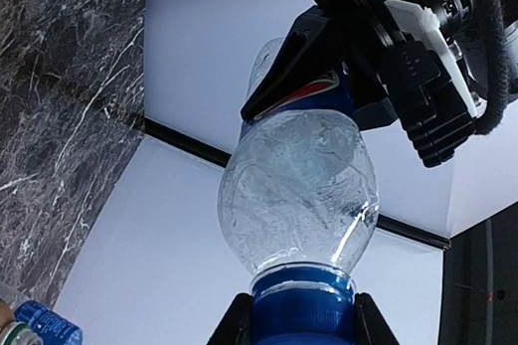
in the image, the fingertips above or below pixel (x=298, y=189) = Below.
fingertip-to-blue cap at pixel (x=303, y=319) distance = 1.9 centimetres.
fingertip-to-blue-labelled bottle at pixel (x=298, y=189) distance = 4.1 centimetres.
